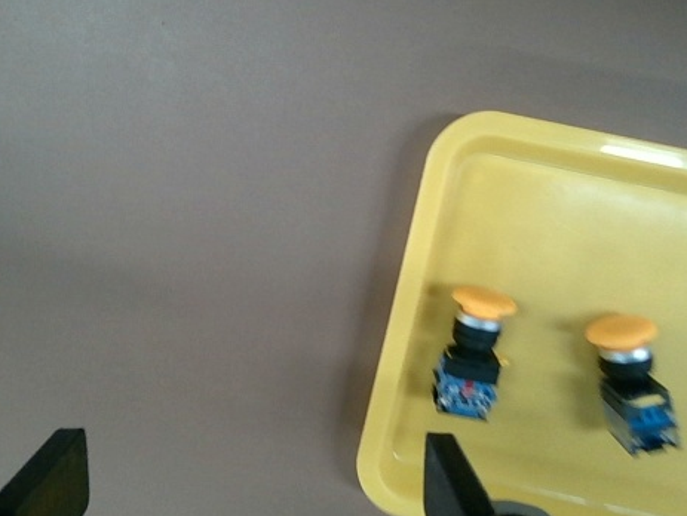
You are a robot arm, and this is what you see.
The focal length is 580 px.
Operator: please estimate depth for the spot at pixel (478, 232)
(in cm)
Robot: 37.8 centimeters
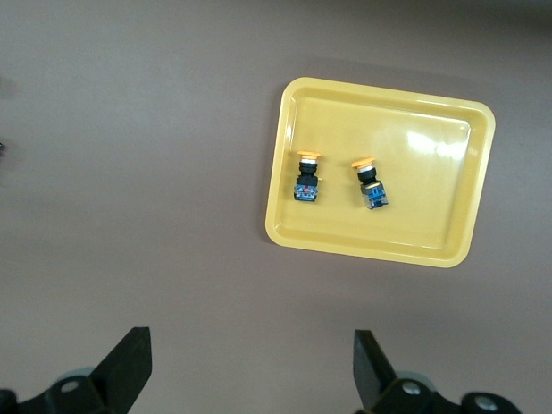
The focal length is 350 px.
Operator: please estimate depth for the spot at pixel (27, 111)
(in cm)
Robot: 56.3 centimeters
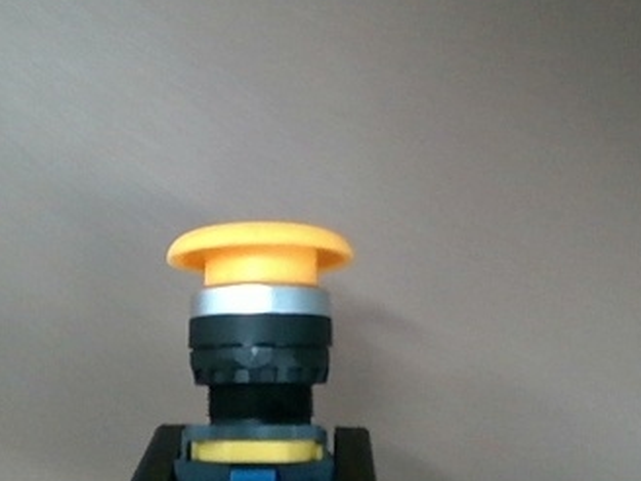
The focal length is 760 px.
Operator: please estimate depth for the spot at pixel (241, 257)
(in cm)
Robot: 14.2 centimeters
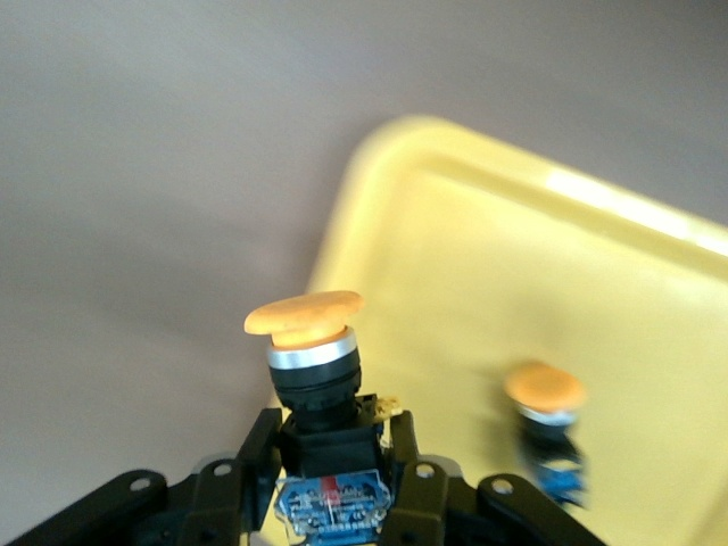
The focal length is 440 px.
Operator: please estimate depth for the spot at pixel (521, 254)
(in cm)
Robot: 25.2 centimeters
